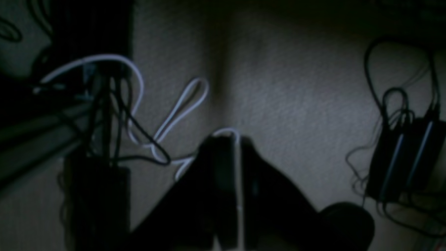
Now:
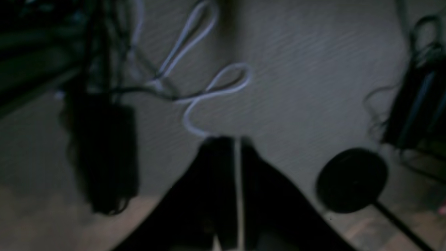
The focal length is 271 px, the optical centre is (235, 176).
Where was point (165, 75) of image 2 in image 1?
[160, 139]
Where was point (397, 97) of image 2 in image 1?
[375, 156]
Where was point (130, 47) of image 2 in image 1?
[130, 117]
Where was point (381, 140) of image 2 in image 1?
[364, 195]
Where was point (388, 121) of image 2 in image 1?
[369, 177]
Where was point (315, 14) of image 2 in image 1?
[295, 86]
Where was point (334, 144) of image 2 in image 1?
[321, 199]
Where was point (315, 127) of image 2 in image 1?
[301, 184]
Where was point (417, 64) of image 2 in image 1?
[390, 127]
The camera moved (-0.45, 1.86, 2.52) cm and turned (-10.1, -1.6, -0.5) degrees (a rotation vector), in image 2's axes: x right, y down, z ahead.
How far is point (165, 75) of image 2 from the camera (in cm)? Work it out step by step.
In image 1: (160, 139)
Lens distortion: small
With the camera's turn undone = (160, 139) rotated by (10.1, 1.6, 0.5) degrees = (166, 88)
Disparity in y = 88 - 75 = 13 px
Pixels from centre = 88 - 176 = -88 px
Depth = (focal length × move down - pixels from centre × move ahead) / disparity = (271 × 1.86 - (-88) × 2.52) / 13 = (504.06 - (-221.76)) / 13 = 725.82 / 13 = 55.8 cm
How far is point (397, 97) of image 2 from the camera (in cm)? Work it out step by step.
In image 1: (375, 156)
Lens distortion: small
With the camera's turn undone = (375, 156) rotated by (10.1, 1.6, 0.5) degrees = (389, 107)
Disparity in y = 107 - 97 = 10 px
Pixels from centre = 107 - 176 = -69 px
Depth = (focal length × move down - pixels from centre × move ahead) / disparity = (271 × 1.86 - (-69) × 2.52) / 10 = (504.06 - (-173.88)) / 10 = 677.94 / 10 = 67.8 cm
